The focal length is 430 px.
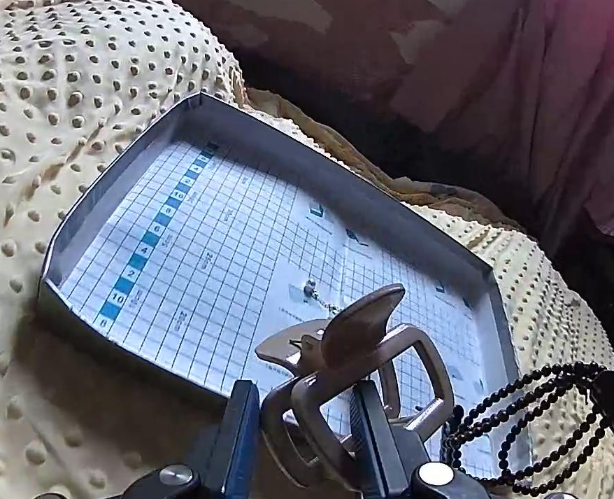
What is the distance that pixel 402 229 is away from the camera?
41.4cm

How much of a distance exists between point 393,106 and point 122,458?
103.1 centimetres

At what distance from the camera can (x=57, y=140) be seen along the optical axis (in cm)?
25.1

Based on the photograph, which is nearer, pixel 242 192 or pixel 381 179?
pixel 242 192

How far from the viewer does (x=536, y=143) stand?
1.030 m

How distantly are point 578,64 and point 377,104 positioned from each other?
56.3 centimetres

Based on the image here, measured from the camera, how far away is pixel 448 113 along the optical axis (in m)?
1.027

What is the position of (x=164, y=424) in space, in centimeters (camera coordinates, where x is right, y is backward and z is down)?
(-7.1, -19.2, 8.5)

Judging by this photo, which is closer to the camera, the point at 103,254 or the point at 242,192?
the point at 103,254

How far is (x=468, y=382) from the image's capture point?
0.344 meters

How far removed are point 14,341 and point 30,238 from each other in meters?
0.065

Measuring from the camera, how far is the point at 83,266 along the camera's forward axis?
224 mm

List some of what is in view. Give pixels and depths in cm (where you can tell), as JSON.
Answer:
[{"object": "shallow grey grid-lined tray", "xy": [115, 188], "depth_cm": 25.6}, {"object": "dark round-bead necklace", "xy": [528, 427]}]

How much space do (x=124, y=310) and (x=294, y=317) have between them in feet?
0.367

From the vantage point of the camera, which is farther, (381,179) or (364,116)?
(364,116)

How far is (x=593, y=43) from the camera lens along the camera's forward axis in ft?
2.736

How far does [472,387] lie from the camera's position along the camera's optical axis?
0.340m

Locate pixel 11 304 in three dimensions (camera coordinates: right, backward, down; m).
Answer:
(-0.148, -0.178, 0.024)
